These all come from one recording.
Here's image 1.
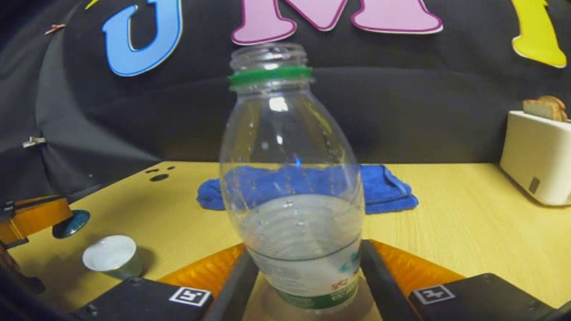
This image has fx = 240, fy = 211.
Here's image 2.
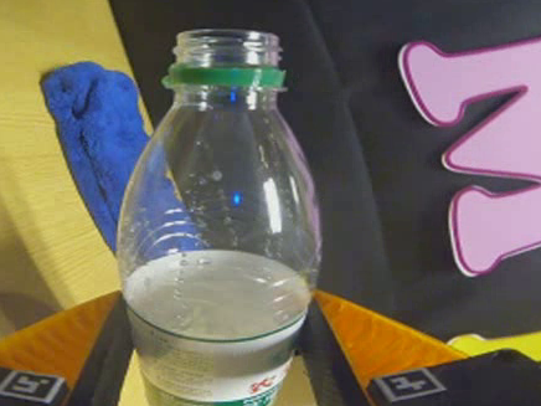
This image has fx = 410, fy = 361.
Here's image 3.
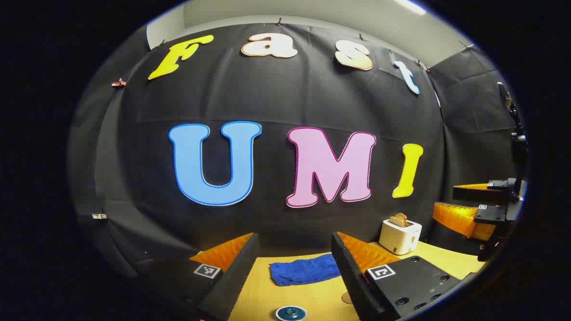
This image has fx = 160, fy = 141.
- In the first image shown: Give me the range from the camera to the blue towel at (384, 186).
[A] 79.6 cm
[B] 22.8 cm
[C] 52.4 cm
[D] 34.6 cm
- [D] 34.6 cm
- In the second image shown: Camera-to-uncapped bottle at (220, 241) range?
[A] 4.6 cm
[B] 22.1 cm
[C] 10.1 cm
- [C] 10.1 cm
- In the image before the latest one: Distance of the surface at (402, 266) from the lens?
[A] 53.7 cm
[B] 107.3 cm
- [A] 53.7 cm
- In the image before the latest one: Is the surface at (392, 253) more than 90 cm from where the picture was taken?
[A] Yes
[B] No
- [B] No
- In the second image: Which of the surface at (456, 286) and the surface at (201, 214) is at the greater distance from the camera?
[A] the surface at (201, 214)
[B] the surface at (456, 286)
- [B] the surface at (456, 286)
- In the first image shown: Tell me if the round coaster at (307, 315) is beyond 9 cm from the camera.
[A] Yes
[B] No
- [A] Yes
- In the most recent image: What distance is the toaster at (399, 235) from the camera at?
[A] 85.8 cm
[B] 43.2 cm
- [B] 43.2 cm
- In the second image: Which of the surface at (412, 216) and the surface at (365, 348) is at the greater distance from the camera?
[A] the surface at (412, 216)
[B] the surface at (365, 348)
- [A] the surface at (412, 216)
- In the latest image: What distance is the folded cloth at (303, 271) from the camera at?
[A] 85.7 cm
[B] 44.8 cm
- [B] 44.8 cm
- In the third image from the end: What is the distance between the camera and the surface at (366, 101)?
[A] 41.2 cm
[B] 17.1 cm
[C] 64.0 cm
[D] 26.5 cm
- [A] 41.2 cm
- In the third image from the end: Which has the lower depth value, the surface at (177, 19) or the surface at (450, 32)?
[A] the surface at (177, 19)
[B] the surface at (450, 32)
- [B] the surface at (450, 32)
